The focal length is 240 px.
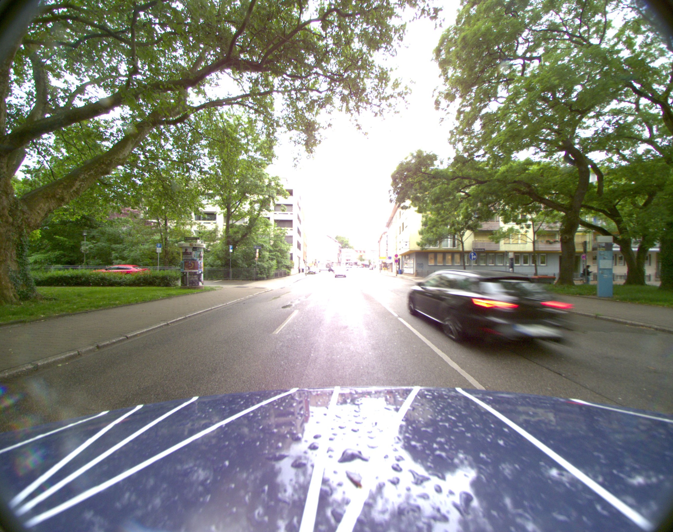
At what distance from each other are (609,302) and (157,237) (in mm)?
41228

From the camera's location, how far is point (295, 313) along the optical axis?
860cm

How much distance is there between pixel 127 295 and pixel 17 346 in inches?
279

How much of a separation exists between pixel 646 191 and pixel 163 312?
25.8 m

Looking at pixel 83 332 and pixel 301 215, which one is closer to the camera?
pixel 83 332

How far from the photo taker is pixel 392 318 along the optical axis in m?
7.33

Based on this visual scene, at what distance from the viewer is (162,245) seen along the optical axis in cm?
2608

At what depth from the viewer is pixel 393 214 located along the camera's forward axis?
62.2 meters

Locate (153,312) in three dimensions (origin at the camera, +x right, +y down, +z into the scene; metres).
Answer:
(-6.46, 1.54, 8.30)

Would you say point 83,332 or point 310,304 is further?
point 310,304

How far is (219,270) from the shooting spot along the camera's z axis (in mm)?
23866

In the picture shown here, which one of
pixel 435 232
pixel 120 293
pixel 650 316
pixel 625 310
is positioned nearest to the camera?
pixel 650 316

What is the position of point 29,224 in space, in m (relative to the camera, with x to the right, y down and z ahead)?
(-9.66, -1.38, 7.40)

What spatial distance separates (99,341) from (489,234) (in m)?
40.3

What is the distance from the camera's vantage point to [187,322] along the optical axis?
7.49 meters

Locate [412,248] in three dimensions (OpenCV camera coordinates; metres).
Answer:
(10.62, -2.79, 33.52)

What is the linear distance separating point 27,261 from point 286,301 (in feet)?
27.9

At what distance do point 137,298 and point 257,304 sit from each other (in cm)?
503

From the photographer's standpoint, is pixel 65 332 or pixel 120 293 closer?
pixel 65 332

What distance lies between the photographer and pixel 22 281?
726cm

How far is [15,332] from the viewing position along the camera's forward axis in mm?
5687

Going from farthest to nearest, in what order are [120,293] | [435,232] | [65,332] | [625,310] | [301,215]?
[301,215] → [435,232] → [120,293] → [625,310] → [65,332]

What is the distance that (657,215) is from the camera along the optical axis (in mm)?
9803
